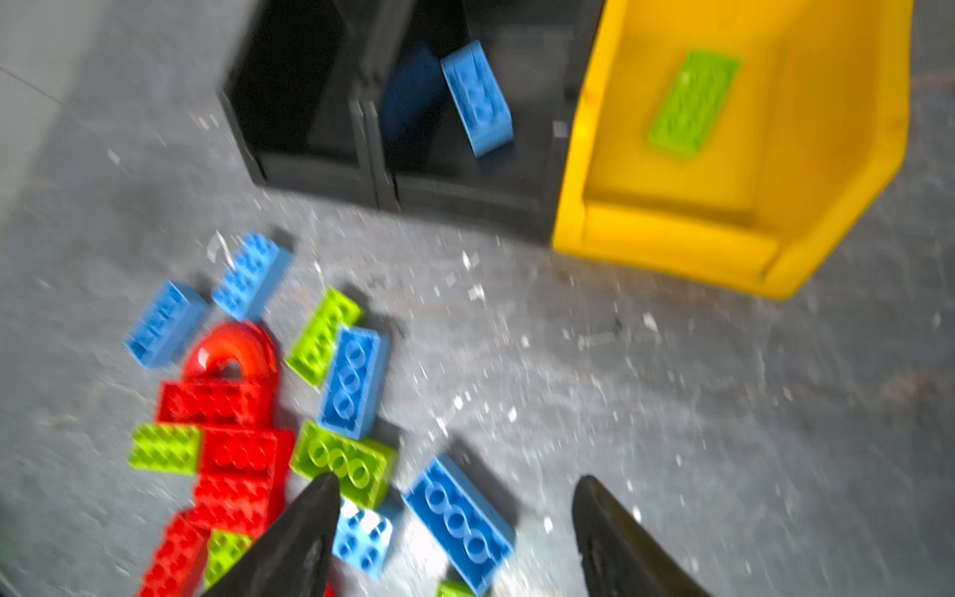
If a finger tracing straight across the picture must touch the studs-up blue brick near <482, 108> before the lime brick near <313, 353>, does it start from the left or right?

right

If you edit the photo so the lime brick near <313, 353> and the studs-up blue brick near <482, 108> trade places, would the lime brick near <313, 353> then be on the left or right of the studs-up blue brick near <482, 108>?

right

